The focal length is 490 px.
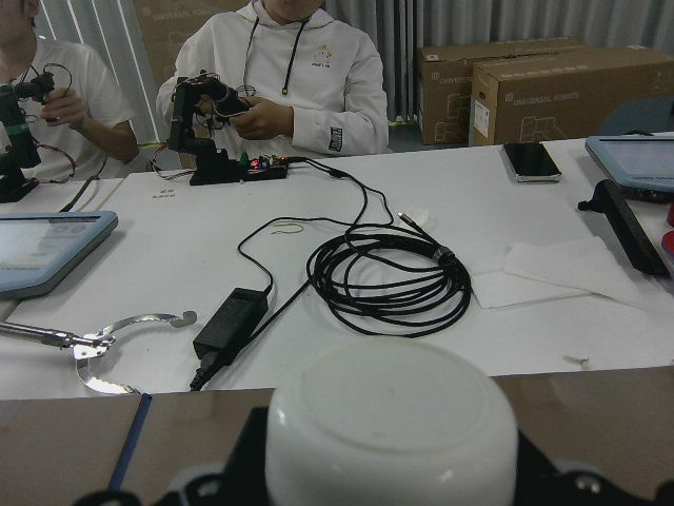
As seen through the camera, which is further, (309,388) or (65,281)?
(65,281)

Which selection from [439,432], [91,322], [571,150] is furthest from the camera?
[571,150]

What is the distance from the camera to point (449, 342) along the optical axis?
0.571m

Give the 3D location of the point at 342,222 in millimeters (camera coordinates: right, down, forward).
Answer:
(0, -46, 816)

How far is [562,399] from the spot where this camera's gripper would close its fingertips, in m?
0.300

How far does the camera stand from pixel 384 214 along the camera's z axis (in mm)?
825

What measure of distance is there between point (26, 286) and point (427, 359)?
726 millimetres

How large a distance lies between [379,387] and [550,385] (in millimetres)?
346

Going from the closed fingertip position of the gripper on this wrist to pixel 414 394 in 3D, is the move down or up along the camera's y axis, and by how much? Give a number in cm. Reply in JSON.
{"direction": "up", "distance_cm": 2.6}

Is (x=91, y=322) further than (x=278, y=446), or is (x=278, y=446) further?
(x=91, y=322)

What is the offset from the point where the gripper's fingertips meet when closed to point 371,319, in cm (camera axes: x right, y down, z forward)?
(2.5, 2.7, 45.2)

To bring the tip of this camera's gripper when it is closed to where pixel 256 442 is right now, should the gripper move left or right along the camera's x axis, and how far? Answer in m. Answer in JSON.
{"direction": "left", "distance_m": 0.034}

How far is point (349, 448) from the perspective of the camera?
103 mm

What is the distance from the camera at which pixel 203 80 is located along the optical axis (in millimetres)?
1052

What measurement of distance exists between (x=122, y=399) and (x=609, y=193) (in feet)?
2.333

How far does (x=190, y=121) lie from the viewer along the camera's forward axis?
102.4 centimetres

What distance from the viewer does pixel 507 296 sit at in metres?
0.627

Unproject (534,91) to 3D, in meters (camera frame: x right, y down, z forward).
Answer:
(0.910, -0.755, 2.310)

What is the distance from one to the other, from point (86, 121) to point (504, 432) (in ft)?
4.506

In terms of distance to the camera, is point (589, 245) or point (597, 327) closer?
point (597, 327)

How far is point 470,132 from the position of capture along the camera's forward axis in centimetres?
272.8

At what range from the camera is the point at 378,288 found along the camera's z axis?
2.074 feet

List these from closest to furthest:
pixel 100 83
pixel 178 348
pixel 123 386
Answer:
1. pixel 123 386
2. pixel 178 348
3. pixel 100 83

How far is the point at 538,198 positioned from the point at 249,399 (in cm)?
61.4

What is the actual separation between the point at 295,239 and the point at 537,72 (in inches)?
79.81

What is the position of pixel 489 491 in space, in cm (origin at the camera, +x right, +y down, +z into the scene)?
(3.1, 5.1, 10.2)

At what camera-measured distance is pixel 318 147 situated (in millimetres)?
1231
